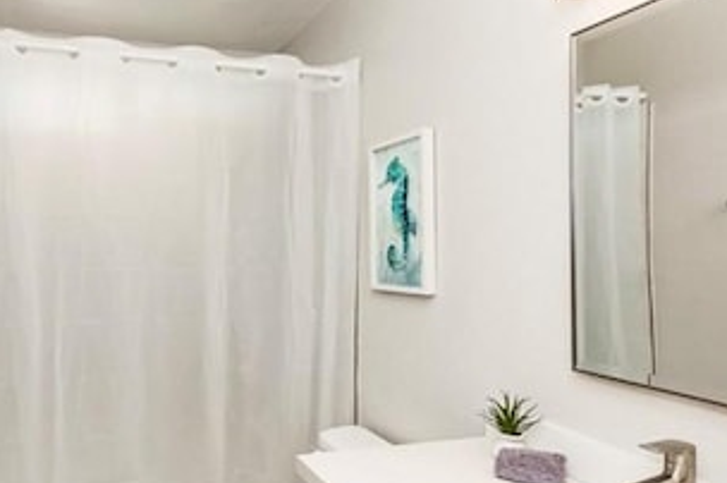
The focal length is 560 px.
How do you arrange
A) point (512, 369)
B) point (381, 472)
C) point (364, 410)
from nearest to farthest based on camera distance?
1. point (381, 472)
2. point (512, 369)
3. point (364, 410)

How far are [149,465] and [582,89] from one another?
5.42 ft

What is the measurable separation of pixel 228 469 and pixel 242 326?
1.72 ft

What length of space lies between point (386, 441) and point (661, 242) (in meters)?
1.07

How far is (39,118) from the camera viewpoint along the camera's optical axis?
159cm

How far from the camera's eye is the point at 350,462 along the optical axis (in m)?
1.24

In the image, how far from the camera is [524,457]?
1256 mm

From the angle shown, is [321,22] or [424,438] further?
[321,22]

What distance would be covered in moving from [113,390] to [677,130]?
1.62 m

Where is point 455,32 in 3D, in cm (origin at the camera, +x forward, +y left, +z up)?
(168, -21, 57)

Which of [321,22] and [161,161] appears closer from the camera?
[161,161]

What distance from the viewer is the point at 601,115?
1296 mm

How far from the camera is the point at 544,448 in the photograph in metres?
1.38

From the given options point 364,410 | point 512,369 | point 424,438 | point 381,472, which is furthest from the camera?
point 364,410

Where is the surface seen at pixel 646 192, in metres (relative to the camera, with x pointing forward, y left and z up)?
(1.22, -0.49, 0.09)

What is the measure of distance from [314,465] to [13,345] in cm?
105

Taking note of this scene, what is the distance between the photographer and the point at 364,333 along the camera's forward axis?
81.8 inches

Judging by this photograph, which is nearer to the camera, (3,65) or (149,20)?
(3,65)

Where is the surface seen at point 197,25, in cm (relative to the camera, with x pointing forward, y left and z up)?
(234, 74, 94)

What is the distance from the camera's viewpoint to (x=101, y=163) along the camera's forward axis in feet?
5.50

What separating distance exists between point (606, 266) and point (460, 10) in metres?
0.81

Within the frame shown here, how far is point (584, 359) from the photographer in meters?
1.31

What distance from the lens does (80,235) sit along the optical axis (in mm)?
1638
